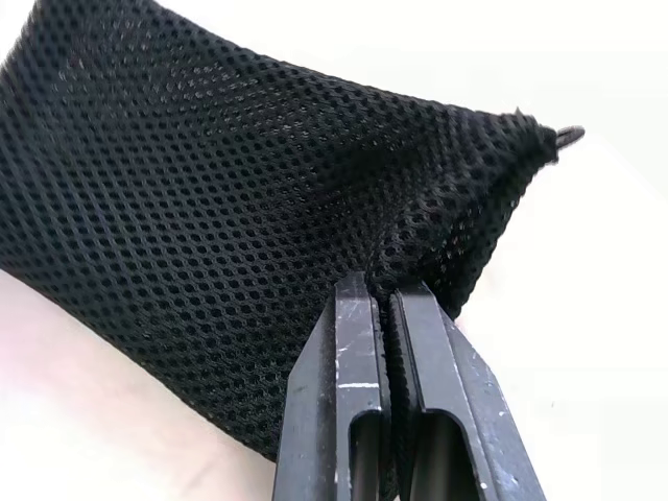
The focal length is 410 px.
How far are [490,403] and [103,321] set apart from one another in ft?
0.307

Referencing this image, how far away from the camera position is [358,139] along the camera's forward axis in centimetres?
10.8

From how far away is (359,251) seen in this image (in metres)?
0.103

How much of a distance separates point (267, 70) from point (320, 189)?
39 millimetres

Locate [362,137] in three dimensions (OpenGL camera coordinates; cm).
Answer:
(0.7, 3.0, -10.7)

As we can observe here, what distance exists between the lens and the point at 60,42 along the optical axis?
119 millimetres

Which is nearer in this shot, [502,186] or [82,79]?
[502,186]

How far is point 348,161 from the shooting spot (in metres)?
0.108

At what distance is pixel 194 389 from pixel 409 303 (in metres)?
0.058

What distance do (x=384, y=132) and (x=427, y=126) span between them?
0.012 meters

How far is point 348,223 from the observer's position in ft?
0.349

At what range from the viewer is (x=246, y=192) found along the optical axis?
0.113m

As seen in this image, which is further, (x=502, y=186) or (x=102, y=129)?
(x=102, y=129)

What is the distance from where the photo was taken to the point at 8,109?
117 millimetres

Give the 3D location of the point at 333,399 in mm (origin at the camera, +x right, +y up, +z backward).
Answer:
(0, -21, -57)

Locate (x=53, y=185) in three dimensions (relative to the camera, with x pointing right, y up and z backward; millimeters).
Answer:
(-77, 18, -112)

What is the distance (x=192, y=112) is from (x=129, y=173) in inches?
0.99

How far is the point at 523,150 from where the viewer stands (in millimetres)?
83

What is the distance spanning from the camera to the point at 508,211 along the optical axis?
87mm

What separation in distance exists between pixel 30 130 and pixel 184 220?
0.177 ft
